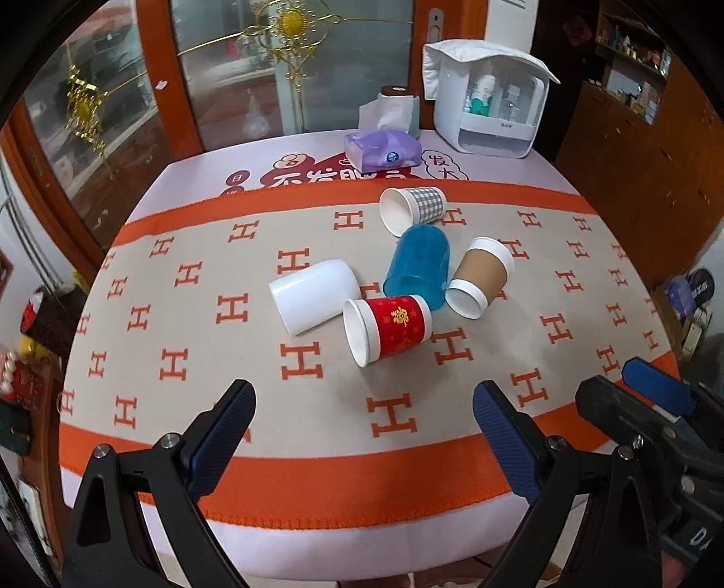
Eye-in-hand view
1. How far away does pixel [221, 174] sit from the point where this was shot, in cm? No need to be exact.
~53 cm
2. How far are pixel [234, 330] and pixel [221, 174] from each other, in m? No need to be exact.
~0.43 m
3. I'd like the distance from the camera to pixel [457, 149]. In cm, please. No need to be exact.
~58 cm
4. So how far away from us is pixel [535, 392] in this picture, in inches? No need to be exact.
~11 in
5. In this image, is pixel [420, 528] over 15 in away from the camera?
No
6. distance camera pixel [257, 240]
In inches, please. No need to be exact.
~16 in
